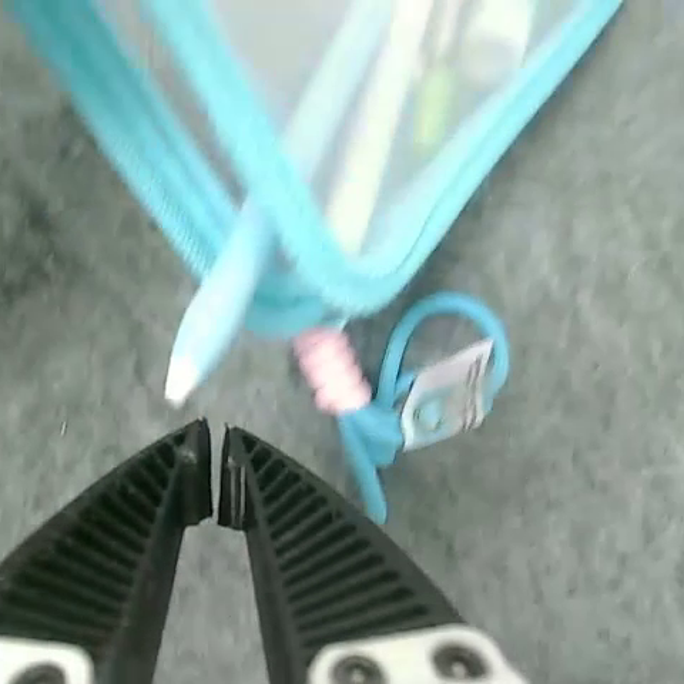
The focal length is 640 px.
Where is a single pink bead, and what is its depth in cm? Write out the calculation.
Position in the image: (328, 368)
Endpoints: (306, 381), (357, 359)
Size in pixels = sqrt((357 - 306)^2 + (381 - 359)^2) = 56 px
True size: about 1.9 cm
Distance = focal length * true size / size in pixels = 640 * 1.9 / 56 = 21.7 cm
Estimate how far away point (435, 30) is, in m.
0.231
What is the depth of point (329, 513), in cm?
10.7
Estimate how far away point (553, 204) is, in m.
0.237
